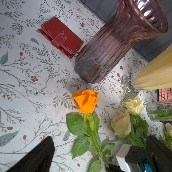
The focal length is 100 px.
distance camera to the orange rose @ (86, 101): 0.221 metres.
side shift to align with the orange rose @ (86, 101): Left 0.030 metres.
